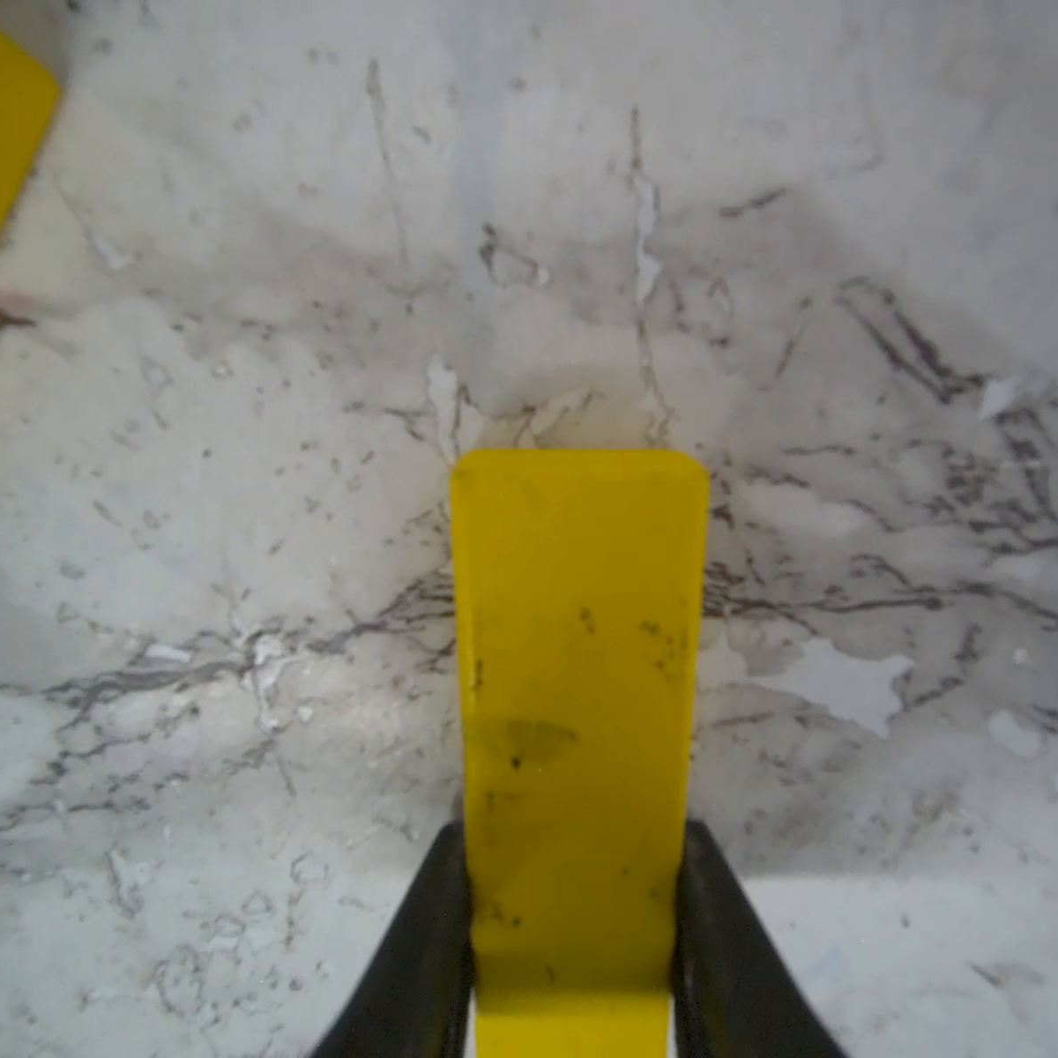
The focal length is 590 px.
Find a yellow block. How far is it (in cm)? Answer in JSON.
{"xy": [580, 531], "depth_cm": 6.9}
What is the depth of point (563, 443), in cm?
8.0
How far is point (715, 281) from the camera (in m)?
0.07
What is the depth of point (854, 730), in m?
0.09
